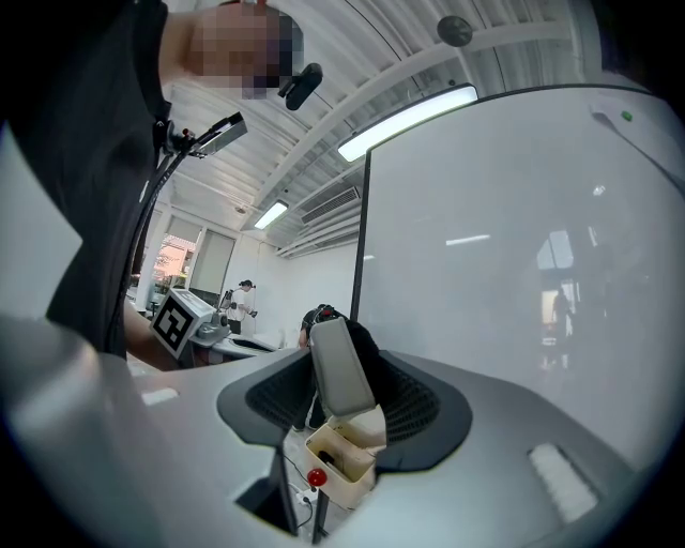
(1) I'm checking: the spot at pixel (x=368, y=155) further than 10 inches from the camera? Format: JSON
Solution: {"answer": true}
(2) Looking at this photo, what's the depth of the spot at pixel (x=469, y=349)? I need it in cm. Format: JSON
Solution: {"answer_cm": 18.1}
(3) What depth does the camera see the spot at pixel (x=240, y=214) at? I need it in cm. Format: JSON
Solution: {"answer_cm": 344.9}
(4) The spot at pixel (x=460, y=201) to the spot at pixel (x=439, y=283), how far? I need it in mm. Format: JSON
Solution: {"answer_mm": 154}
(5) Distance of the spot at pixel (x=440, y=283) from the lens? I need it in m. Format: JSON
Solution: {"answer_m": 0.237}
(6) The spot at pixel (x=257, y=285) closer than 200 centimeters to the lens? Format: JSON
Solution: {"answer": false}
